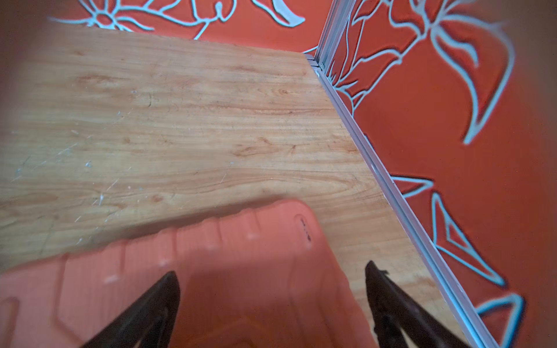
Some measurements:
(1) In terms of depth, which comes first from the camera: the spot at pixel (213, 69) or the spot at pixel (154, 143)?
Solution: The spot at pixel (154, 143)
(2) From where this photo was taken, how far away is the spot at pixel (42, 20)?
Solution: Approx. 34.7 centimetres
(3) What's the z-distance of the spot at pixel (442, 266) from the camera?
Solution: Approx. 24.1 centimetres
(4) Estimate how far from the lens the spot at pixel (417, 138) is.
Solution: Approx. 27.4 centimetres
